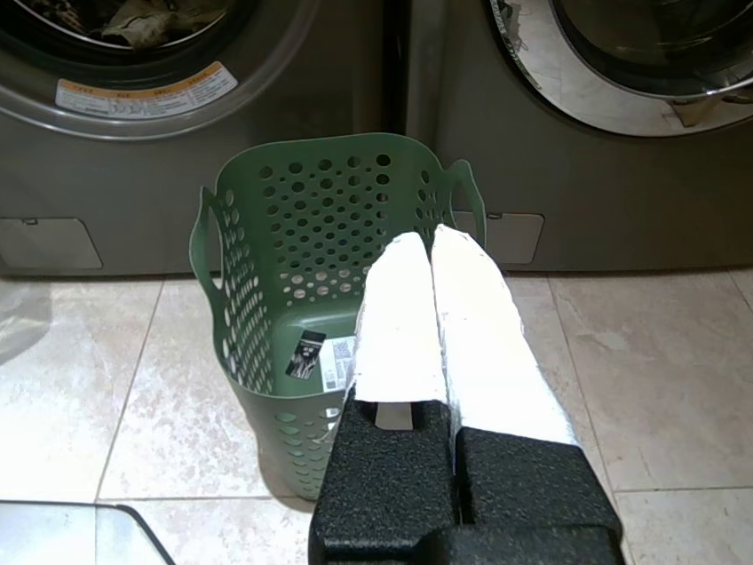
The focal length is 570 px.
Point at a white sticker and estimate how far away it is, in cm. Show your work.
Position in the image: (171, 99)
Endpoints: (56, 104), (236, 83)
Size in pixels = sqrt((236 - 56)^2 + (104 - 83)^2) = 181 px
Physical size ≈ 23.4 cm
Distance = focal length * physical size / size in pixels = 570 * 23.4 / 181 = 73.7 cm
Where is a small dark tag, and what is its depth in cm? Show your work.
Position in the image: (305, 353)
Endpoints: (296, 377), (315, 332)
Size in pixels = sqrt((315 - 296)^2 + (377 - 332)^2) = 49 px
Physical size ≈ 8.0 cm
Distance = focal length * physical size / size in pixels = 570 * 8.0 / 49 = 93.1 cm
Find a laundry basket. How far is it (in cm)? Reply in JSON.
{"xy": [318, 197], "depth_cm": 80.5}
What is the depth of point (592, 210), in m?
0.893
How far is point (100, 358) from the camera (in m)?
0.887
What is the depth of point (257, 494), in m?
0.745
